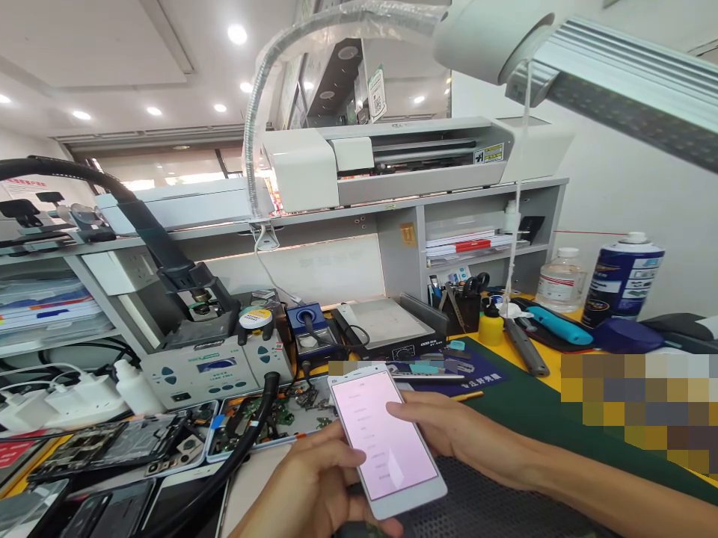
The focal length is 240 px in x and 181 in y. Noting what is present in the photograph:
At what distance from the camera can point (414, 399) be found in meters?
0.25

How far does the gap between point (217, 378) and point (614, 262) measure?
26.03 inches

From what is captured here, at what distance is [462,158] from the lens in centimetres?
50.3

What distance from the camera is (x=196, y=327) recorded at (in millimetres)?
349

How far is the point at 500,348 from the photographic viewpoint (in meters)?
0.45

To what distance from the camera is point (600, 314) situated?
480 mm

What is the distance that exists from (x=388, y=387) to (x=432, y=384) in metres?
0.16

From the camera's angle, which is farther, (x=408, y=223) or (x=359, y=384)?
(x=408, y=223)

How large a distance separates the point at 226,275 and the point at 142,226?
29.4cm

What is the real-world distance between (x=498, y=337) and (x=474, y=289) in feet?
0.39

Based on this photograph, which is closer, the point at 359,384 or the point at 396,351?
the point at 359,384

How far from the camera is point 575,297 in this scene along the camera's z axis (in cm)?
53.8

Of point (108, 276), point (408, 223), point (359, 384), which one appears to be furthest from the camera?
point (408, 223)

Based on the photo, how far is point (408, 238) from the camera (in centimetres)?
47.9

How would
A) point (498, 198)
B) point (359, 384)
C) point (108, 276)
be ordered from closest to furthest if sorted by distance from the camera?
point (359, 384) → point (108, 276) → point (498, 198)

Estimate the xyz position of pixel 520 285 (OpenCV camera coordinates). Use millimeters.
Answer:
(409, 55, 667)

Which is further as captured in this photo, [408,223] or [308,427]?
[408,223]

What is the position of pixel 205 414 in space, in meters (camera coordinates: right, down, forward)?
(-0.222, 0.279, 0.323)

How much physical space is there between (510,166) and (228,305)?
0.58 m

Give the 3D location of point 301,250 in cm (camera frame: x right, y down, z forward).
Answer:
(-14.3, -6.0, 56.8)

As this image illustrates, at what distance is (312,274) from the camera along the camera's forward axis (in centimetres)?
60.7

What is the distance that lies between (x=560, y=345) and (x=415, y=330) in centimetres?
24.1

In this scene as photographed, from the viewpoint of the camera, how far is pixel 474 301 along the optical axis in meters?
0.48
